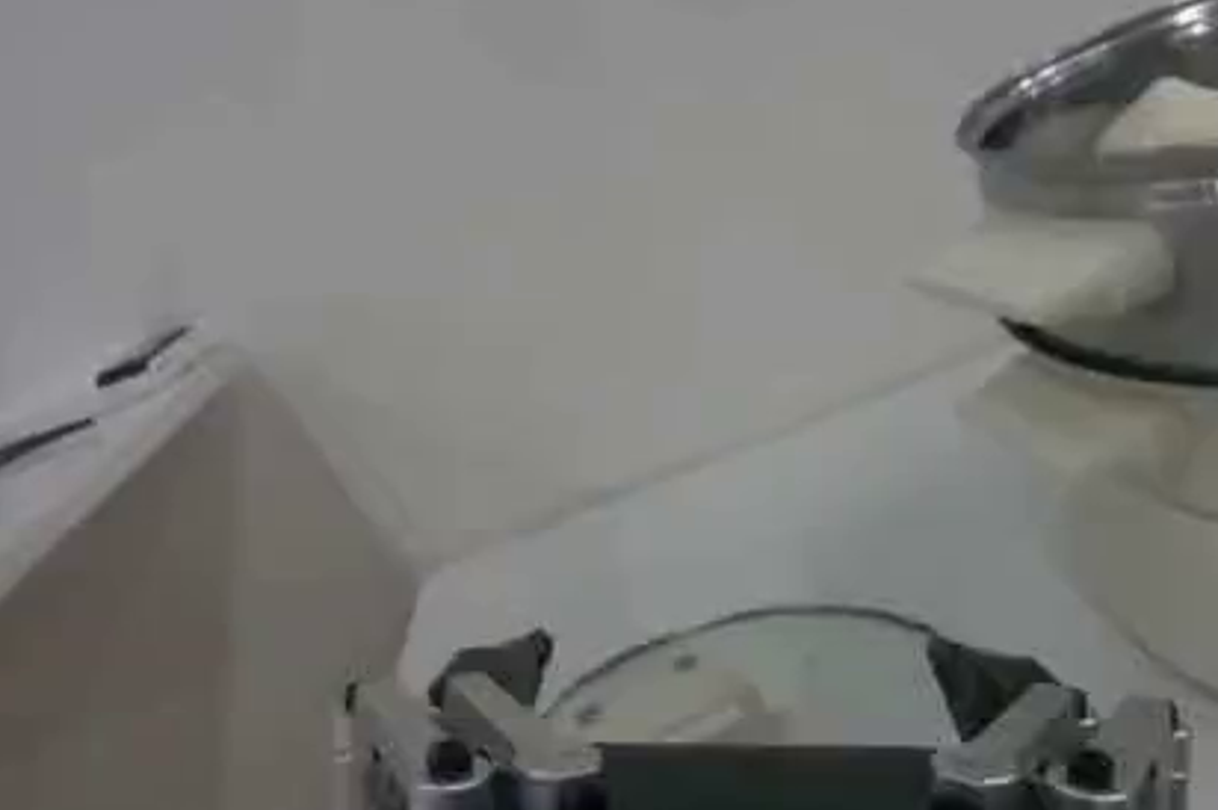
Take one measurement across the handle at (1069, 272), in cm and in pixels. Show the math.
Real size ≈ 7.8 cm
Edge pixels: (933, 263), (1172, 279)
Apparent size = √((1172 - 933)² + (279 - 263)²) = 240 px
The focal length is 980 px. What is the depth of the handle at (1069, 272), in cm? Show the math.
Depth = focal length × real size / apparent size = 980 × 7.8 / 240 = 31.9 cm
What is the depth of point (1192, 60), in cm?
45.7
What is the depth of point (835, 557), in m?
0.56
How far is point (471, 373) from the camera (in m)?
0.68
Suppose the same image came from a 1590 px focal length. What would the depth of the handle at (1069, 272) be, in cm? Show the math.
Depth = focal length × real size / apparent size = 1590 × 7.8 / 240 = 51.7 cm
